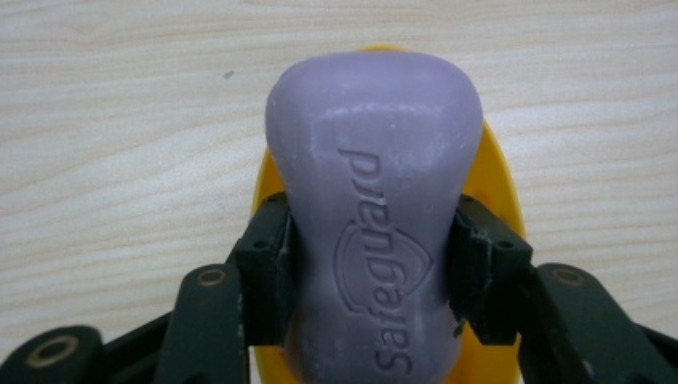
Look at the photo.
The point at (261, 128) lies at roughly 16 cm from the camera.
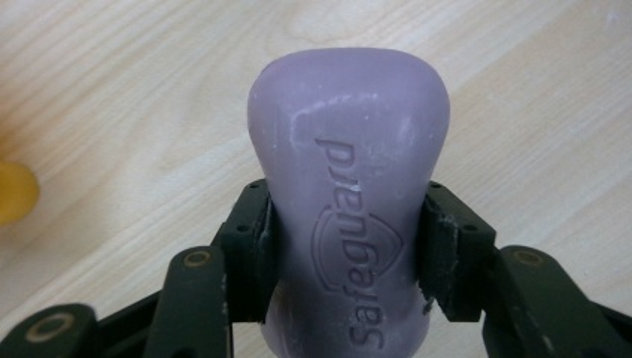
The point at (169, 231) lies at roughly 15 cm from the camera.
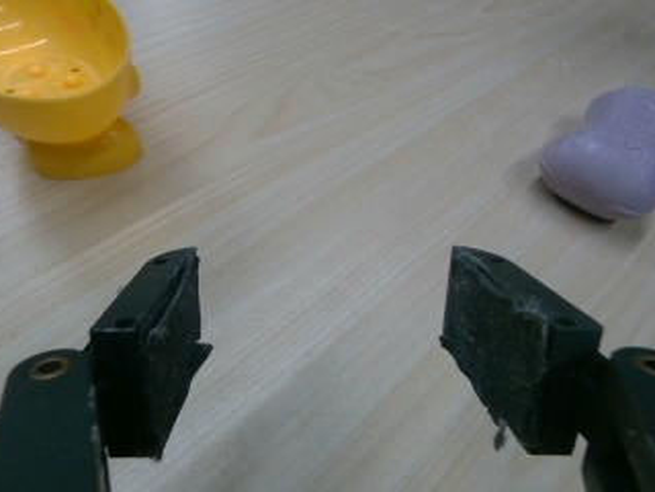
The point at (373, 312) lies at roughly 17 cm from the camera.
